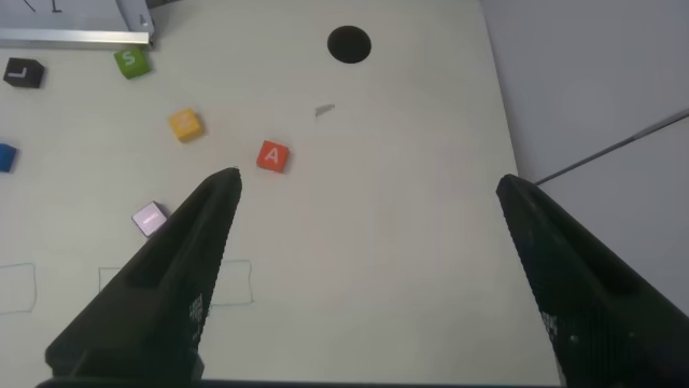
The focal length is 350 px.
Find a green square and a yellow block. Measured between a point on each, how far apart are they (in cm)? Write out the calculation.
Green square: at (132, 64), depth ≈ 41.7 cm
Yellow block: at (185, 123), depth ≈ 40.5 cm
Gap across the image ≈ 10.2 cm
Depth gap = 41.7 − 40.5 = 1.2 cm
Straight-line distance = √(gap across the image² + depth gap²) = √(10.2² + 1.2²) = 10.3 cm
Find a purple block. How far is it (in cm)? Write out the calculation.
Pixel: (149, 219)
Edge pixels: (139, 227), (160, 210)
Apparent size = √((160 − 139)² + (227 − 210)²) = 27 px
Real size ≈ 2.8 cm
Distance from the camera = focal length × real size / apparent size = 350 × 2.8 / 27 = 36.3 cm
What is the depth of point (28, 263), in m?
0.370
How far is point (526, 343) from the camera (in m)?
0.395
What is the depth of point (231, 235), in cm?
39.7
